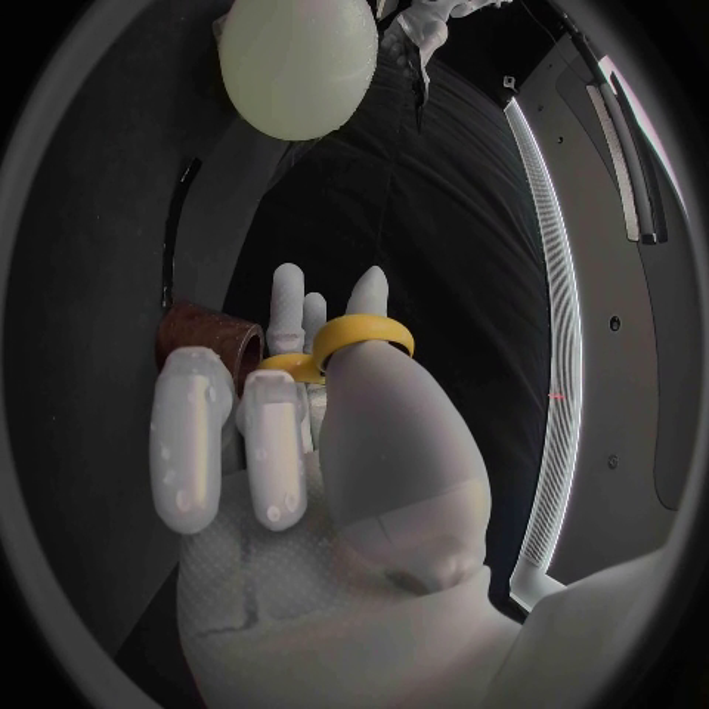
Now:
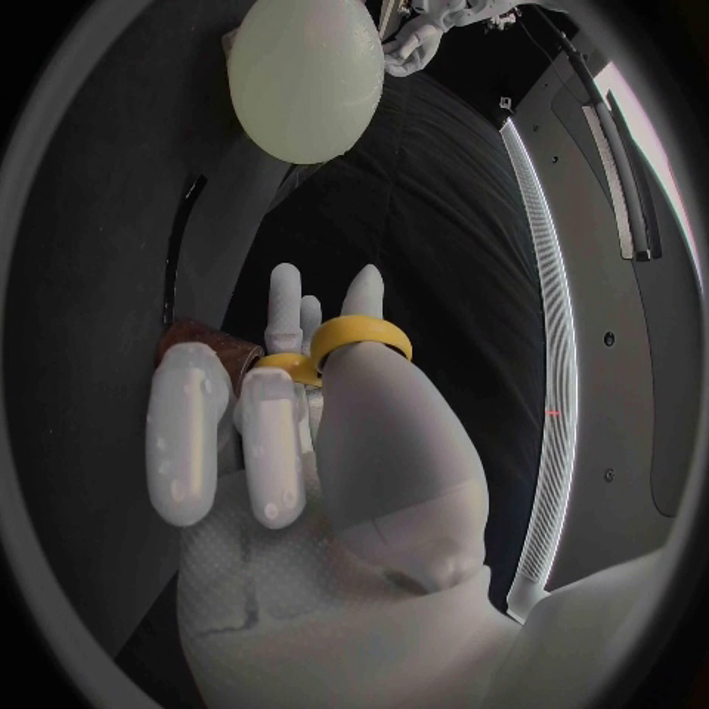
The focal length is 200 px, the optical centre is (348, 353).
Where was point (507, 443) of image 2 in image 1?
[511, 427]
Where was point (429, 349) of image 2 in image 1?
[432, 333]
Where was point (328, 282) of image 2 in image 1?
[330, 263]
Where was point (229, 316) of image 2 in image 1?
[231, 301]
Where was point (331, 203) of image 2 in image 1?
[332, 183]
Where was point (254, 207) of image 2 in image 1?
[252, 188]
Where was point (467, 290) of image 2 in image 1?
[471, 270]
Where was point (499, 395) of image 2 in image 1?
[504, 377]
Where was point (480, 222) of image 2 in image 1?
[485, 202]
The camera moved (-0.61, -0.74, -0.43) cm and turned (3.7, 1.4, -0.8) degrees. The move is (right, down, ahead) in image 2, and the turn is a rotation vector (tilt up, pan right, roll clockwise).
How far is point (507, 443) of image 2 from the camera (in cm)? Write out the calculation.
In image 1: (511, 427)
Lens distortion: too large to triangulate
Depth: about 83.8 cm
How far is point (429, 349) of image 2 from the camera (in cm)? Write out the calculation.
In image 1: (432, 333)
Lens distortion: small
With the camera's turn undone = (432, 333) rotated by (-3.7, -1.4, 0.8) degrees = (426, 347)
Parallax in x = 426 - 429 = -3 px, too small to triangulate
Depth: about 77.6 cm
